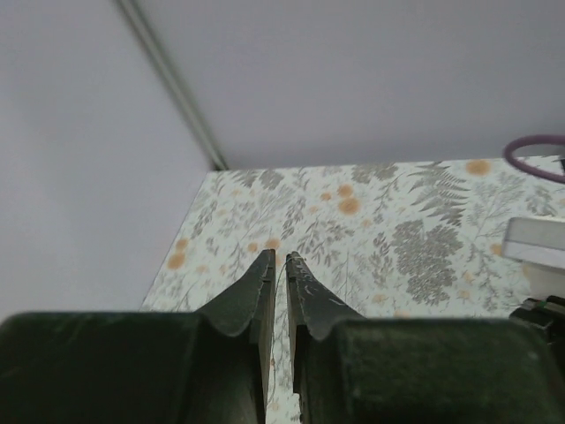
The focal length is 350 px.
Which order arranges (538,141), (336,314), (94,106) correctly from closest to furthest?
1. (336,314)
2. (94,106)
3. (538,141)

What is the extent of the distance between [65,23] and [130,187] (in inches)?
10.28

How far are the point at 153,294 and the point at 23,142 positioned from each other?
0.333m

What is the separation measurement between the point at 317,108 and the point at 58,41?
430 millimetres

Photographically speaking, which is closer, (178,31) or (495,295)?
(495,295)

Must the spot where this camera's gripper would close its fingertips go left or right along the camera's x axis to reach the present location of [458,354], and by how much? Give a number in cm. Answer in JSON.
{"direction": "right", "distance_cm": 1.8}

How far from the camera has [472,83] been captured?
563 millimetres

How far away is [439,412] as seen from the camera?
2.9cm

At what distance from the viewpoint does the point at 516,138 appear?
61.9 cm

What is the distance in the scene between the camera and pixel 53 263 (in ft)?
1.580

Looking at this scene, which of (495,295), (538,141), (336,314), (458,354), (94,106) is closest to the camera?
(458,354)

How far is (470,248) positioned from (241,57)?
0.506 metres

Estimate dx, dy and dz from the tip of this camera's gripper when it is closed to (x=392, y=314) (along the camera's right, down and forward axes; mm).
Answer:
(159, 123, 346)

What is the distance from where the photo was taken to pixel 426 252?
0.539 meters

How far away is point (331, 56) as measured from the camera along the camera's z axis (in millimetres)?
584

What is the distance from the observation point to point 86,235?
0.530m

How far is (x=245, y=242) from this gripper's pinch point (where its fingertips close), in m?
0.520

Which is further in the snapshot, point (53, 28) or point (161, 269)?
point (161, 269)

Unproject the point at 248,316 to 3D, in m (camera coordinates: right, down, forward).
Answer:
(-0.008, 0.023, 0.079)

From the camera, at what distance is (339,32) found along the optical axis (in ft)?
1.805

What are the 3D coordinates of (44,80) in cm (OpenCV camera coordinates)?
(-32.8, -18.4, 46.7)

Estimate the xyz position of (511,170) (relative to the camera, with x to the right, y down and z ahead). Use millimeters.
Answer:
(394, -78, 589)

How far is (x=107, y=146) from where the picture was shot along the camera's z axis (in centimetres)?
56.5

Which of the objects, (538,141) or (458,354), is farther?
(538,141)

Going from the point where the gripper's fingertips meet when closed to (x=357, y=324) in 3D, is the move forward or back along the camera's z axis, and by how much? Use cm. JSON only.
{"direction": "back", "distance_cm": 10.8}

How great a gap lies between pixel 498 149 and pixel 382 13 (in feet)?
1.097

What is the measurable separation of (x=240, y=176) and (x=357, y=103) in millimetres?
307
